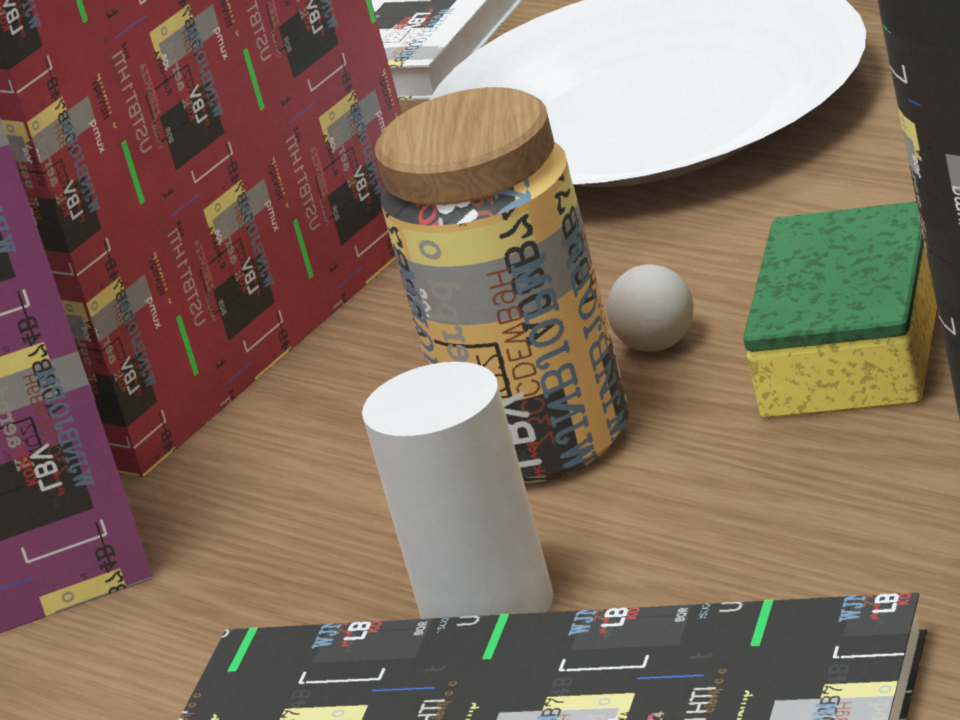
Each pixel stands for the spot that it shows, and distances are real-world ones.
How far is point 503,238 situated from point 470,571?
0.12m

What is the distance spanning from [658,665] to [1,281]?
0.25 metres

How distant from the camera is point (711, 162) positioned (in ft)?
4.50

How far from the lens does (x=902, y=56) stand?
1082 mm

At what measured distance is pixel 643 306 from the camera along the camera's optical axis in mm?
1236

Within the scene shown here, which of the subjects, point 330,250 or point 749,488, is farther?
point 330,250

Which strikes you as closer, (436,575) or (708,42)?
(436,575)

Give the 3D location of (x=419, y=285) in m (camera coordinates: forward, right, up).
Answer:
(1.164, -0.020, 0.025)

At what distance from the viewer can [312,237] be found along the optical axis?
1.32 meters

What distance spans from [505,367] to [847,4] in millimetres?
329

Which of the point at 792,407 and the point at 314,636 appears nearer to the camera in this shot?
the point at 314,636

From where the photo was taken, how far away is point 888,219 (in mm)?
1230

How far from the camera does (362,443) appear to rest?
1.25 m

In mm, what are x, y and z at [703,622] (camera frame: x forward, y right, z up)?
(1071, 68, -80)

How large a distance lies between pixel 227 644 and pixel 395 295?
0.826 feet

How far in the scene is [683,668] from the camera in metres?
1.05

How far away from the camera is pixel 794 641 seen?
41.36 inches
